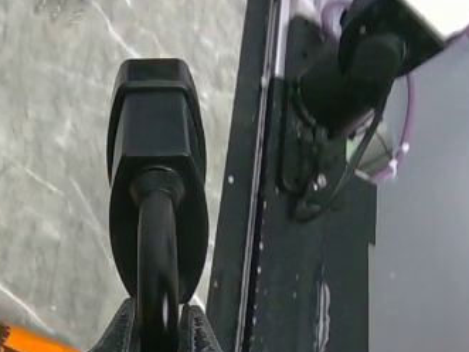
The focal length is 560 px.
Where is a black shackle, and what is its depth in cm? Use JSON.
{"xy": [155, 144], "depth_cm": 13.2}
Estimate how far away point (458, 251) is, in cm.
56.4
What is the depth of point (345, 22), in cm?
41.9
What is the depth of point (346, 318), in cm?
45.9
